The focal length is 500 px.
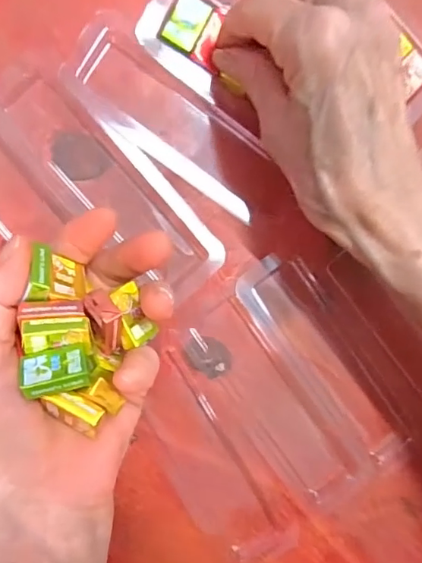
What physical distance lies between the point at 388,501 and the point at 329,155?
201 mm

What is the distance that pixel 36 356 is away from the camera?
0.616 ft

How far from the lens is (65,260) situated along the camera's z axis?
212 mm

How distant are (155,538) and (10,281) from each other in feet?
0.571

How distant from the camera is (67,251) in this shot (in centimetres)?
21.3

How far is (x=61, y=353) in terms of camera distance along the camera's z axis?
0.617 feet

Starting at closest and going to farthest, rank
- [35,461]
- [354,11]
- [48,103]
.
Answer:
[35,461] → [354,11] → [48,103]

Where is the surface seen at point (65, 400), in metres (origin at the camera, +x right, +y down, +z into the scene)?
(-0.055, 0.045, 0.184)

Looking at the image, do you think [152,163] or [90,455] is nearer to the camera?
[90,455]

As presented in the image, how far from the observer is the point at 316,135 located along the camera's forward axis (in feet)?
0.704

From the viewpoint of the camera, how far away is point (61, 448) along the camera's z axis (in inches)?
7.34

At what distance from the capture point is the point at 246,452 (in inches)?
10.71

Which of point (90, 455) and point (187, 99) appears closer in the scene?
point (90, 455)

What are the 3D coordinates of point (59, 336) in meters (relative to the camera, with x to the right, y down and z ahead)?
(-0.058, 0.021, 0.187)

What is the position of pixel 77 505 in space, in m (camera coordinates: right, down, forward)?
(-0.053, 0.088, 0.185)

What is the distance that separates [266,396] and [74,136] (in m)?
0.171

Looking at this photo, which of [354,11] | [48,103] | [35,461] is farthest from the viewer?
[48,103]

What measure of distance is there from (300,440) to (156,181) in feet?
0.532

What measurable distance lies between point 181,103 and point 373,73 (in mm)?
104

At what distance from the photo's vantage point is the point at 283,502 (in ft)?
0.894

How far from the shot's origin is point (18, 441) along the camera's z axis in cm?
18.1

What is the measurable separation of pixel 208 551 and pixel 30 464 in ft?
0.466
